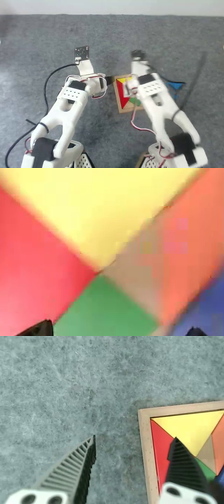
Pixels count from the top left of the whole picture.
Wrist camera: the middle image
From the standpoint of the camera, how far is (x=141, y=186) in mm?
139

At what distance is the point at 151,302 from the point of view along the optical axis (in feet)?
0.483

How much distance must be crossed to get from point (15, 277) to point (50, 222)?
0.029 metres

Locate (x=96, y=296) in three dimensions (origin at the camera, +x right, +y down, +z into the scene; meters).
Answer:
(-0.007, 0.020, 0.146)

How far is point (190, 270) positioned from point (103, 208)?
4.5cm

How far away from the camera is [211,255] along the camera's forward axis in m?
0.145

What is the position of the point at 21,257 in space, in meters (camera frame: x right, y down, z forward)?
(-0.039, 0.002, 0.143)

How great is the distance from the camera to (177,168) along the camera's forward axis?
0.139 metres

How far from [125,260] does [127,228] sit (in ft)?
0.043

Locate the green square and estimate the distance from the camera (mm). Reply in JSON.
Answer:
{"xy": [106, 323], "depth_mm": 148}

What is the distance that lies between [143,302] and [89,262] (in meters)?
0.029

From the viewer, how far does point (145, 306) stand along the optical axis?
0.147m

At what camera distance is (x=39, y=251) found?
0.143 m

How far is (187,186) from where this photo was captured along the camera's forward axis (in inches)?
5.51

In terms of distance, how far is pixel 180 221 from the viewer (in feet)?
0.466
